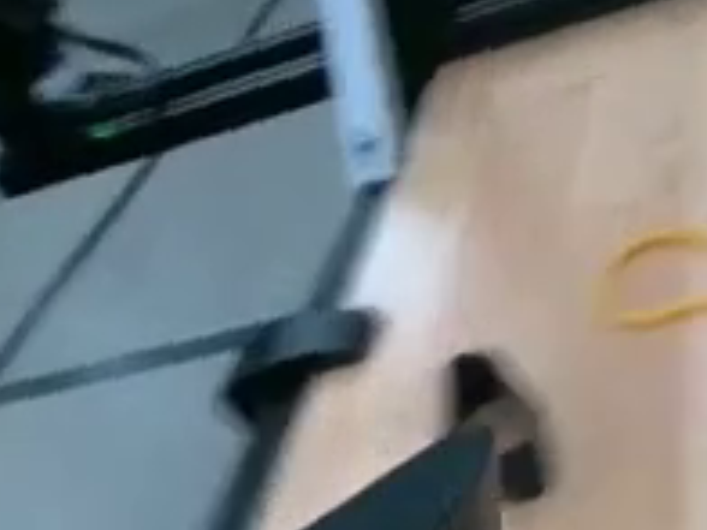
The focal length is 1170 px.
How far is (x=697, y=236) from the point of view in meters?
0.393

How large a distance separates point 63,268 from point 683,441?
268.2 centimetres

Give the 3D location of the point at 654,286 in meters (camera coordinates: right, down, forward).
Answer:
(0.101, 0.007, 0.382)

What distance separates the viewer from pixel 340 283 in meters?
0.484

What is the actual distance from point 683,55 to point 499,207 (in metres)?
0.118

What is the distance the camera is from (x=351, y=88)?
559 millimetres

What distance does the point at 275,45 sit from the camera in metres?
0.695

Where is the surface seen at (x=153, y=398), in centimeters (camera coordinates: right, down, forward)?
(-34.0, 23.9, 220.5)

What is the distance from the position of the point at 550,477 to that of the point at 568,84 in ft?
0.839

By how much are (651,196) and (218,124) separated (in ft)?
1.061

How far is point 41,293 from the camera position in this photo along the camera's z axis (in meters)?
2.831

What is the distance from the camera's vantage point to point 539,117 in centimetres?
52.7

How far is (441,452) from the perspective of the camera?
0.099 metres

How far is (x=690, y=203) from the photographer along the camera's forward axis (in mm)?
412

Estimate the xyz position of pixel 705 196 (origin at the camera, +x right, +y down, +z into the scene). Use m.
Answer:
(0.128, -0.025, 0.412)

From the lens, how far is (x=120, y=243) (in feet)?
9.410
